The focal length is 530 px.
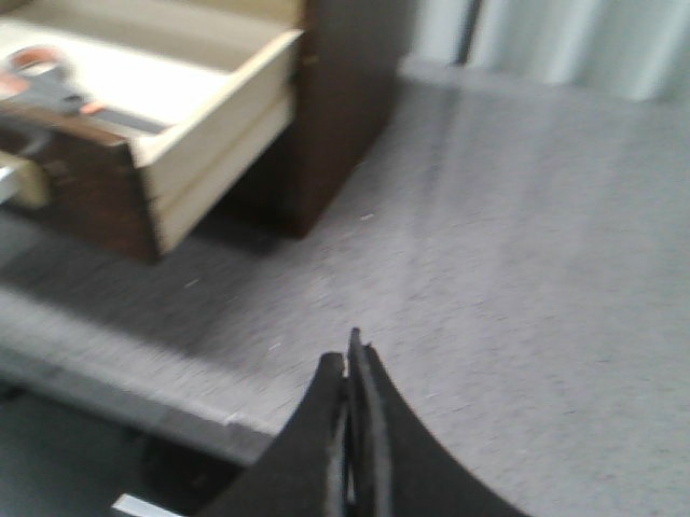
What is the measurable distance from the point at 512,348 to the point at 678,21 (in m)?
0.523

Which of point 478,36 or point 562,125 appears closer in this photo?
point 562,125

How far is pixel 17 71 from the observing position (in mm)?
398

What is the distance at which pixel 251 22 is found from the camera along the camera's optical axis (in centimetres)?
43.4

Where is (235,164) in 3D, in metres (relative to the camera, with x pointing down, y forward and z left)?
(-0.051, 0.334, 0.067)

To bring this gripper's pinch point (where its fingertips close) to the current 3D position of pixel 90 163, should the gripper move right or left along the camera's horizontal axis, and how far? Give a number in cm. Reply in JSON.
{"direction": "left", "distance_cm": 12.0}

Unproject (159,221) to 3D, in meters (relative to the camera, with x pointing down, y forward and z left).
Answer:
(-0.013, 0.275, 0.095)

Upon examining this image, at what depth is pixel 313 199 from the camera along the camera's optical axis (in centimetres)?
46.3

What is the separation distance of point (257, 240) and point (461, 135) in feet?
0.995

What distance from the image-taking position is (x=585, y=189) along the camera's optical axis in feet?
1.839

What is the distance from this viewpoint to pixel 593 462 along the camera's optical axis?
32.9 centimetres

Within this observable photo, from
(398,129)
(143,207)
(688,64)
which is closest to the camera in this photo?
(143,207)

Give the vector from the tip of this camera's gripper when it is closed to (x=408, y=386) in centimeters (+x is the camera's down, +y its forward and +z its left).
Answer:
(6.4, 24.6, -4.2)

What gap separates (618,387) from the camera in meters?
0.373

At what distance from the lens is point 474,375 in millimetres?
373

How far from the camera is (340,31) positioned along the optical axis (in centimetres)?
39.6

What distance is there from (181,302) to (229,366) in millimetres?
72

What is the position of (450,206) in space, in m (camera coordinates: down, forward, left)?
(-0.039, 0.523, -0.107)

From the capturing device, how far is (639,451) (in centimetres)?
33.7

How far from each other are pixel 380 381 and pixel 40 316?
368mm

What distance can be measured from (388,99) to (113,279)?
1.164 feet

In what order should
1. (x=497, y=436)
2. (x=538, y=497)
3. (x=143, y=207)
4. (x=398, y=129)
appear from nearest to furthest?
(x=143, y=207) → (x=538, y=497) → (x=497, y=436) → (x=398, y=129)

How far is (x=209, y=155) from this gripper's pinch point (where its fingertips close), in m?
0.216

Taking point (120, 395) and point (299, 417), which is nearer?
point (299, 417)

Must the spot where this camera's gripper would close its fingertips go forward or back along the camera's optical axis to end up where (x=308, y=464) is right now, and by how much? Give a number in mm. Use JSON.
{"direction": "back", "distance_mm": 45}

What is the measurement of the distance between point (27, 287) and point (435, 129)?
45.4cm
